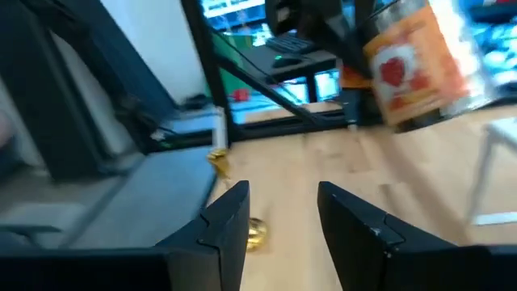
Input: how much do we shift the wrist sideways to center the fingers on the orange label located at (418, 83)
[A] left: 9.9 cm
[B] right: 9.9 cm
Output: [B] right: 9.9 cm
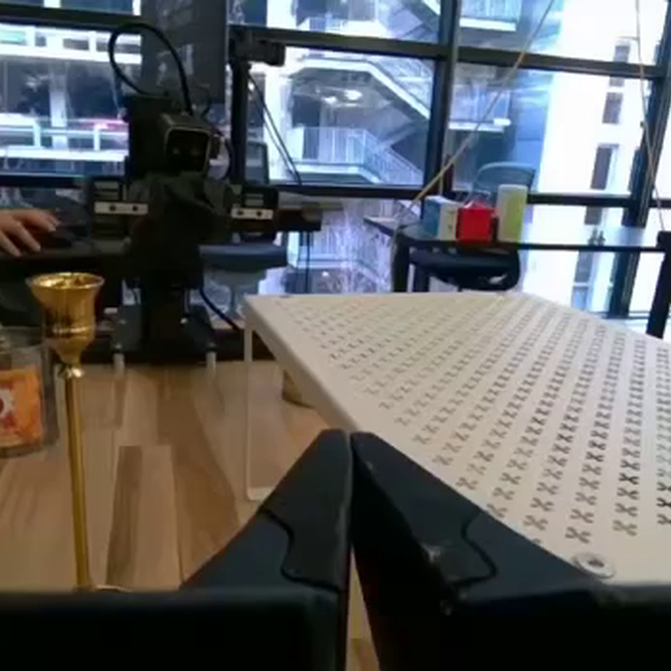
Input: how much do we shift the wrist sideways to center the fingers on the white perforated rack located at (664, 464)
[A] right: 11.7 cm
[B] left: 11.7 cm
Output: [A] right: 11.7 cm
